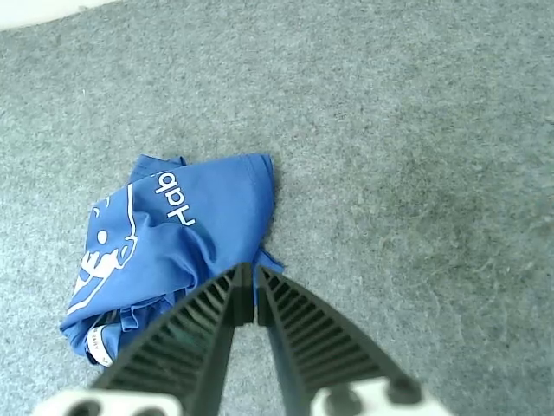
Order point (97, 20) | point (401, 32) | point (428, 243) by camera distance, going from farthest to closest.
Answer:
point (97, 20), point (401, 32), point (428, 243)

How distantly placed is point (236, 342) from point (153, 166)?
0.555 ft

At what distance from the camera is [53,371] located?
351mm

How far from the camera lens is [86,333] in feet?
1.04

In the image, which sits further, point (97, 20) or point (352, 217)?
point (97, 20)

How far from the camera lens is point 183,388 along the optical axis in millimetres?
81

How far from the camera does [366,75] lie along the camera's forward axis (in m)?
0.36

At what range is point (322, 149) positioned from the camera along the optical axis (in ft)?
1.14

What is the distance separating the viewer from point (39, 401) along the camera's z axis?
347 mm

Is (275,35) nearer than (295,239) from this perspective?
No

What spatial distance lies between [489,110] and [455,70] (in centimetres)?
4.7

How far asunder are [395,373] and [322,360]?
1.6 centimetres

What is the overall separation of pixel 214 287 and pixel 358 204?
22.5 centimetres

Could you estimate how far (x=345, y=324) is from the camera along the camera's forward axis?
101 millimetres

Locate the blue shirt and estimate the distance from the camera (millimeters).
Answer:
[173, 252], 301 millimeters

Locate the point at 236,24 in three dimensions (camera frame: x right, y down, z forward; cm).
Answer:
(-4.0, -19.0, 40.6)

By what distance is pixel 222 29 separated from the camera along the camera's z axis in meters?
0.41

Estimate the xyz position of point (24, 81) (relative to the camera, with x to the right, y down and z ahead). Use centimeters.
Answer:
(-29.1, -14.8, 45.4)
